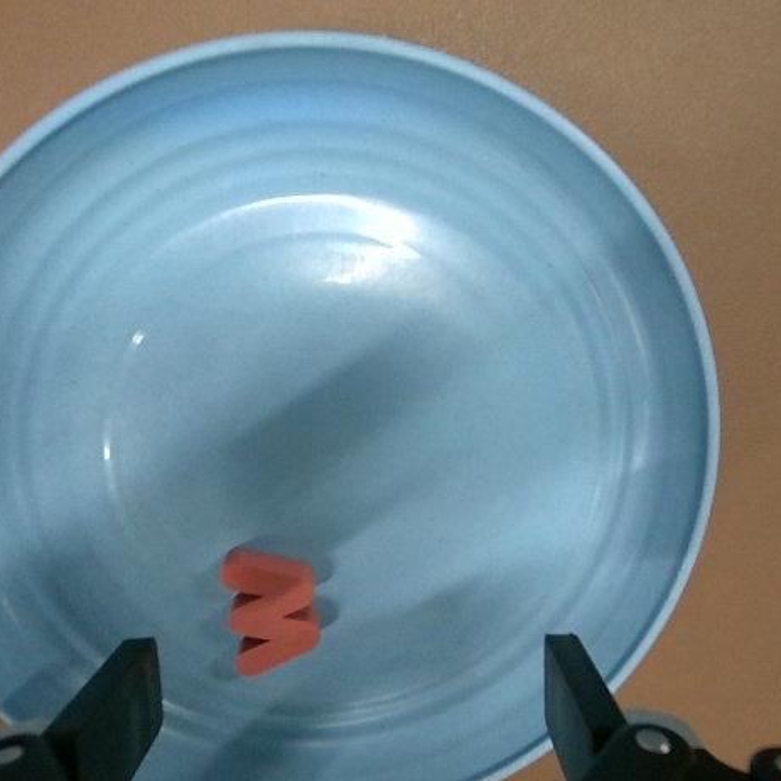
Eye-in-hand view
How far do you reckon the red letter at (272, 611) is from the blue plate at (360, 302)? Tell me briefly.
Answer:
Approximately 86 mm.
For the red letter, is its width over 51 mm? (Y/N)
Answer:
N
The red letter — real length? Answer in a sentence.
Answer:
It's 32 mm long.
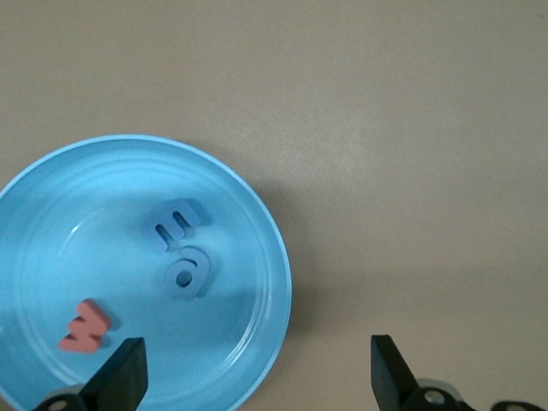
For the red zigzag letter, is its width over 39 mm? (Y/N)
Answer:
N
